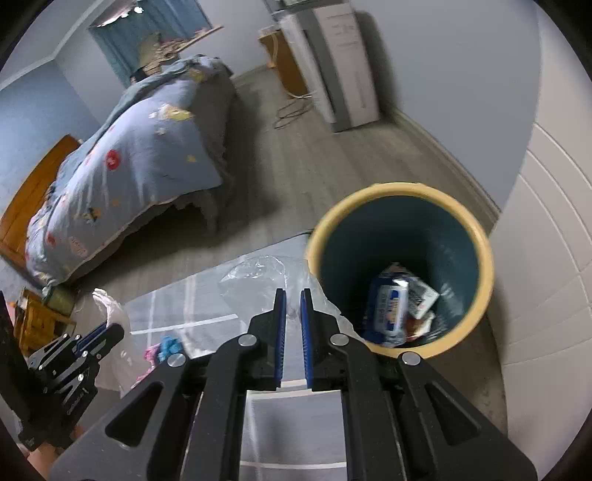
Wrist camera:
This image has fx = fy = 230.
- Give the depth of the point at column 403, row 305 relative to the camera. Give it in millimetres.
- 377 mm
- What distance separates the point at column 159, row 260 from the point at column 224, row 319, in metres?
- 0.719 m
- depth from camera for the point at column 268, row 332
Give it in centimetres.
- 8.6 cm
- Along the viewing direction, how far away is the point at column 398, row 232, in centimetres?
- 38.5 cm
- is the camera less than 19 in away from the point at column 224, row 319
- yes
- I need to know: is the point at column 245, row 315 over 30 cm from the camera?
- no
